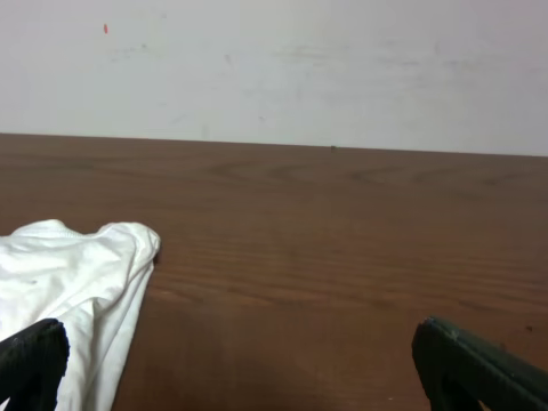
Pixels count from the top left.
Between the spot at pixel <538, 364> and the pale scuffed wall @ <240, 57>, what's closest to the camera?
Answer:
The spot at pixel <538, 364>
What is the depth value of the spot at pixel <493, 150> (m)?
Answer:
About 0.655 meters
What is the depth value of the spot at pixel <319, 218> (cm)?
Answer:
About 44.6 centimeters
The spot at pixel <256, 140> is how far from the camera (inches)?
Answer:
About 24.3 inches
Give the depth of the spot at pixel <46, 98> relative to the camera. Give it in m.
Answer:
About 0.557 meters
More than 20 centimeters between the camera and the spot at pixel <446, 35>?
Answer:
Yes
